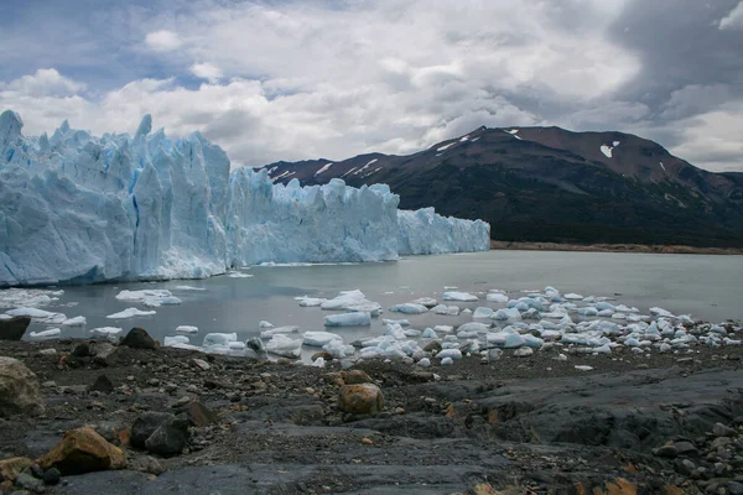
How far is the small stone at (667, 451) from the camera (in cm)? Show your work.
Opposite edges: (653, 452), (678, 452)
Actual size ≈ 14.0 cm
Size in the image = 678 - 653 = 25 px
Focal length ≈ 580 px
Depth = focal length · actual size / size in the image = 580 · 14.0 / 25 = 324.8 cm
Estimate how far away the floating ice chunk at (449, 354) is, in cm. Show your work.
Opposite edges: (436, 355), (462, 354)
Actual size ≈ 36.7 cm
Size in the image = √((462 - 436)² + (355 - 354)²) = 26 px
Depth = focal length · actual size / size in the image = 580 · 36.7 / 26 = 818.7 cm
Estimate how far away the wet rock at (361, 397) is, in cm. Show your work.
Opposite edges: (338, 398), (384, 398)
Actual size ≈ 34.8 cm
Size in the image = 384 - 338 = 46 px
Depth = focal length · actual size / size in the image = 580 · 34.8 / 46 = 438.8 cm
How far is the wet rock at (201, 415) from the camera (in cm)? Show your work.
Opposite edges: (188, 402), (216, 423)
Actual size ≈ 23.0 cm
Size in the image = √((216 - 188)² + (423 - 402)²) = 35 px
Depth = focal length · actual size / size in the image = 580 · 23.0 / 35 = 381.1 cm
